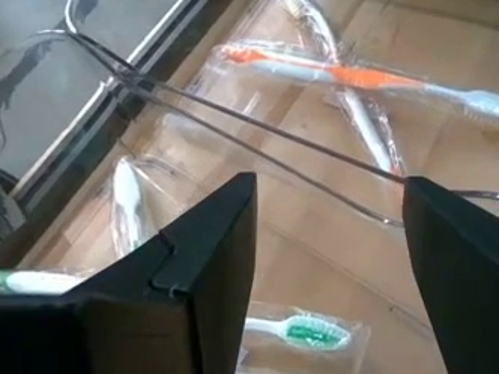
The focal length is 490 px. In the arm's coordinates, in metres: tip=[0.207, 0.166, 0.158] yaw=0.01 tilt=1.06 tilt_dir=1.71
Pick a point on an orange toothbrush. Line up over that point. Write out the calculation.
Orange toothbrush: pixel (332, 77)
Where the gripper would land: (388, 362)
Error right in the image ≈ -0.011 m
Error up in the image ≈ 0.153 m
Image right, in the arm's axes = (cos(yaw), sin(yaw)) = (cos(0.01), sin(0.01)) = (1.000, 0.010)
Image up, in the arm's axes = (-sin(yaw), cos(yaw)) = (-0.010, 1.000)
Move = error right × image right + error up × image up = -0.011 × (1.000, 0.010) + 0.153 × (-0.010, 1.000) = (-0.013, 0.153) m
Goal = tip + move = (0.207, 0.166) + (-0.013, 0.153) = (0.194, 0.319) m
Length of the move = √((-0.013)² + 0.153²) = 0.154 m
Already lined up (within 0.02 m)? 0.154 ≥ 0.02, so no
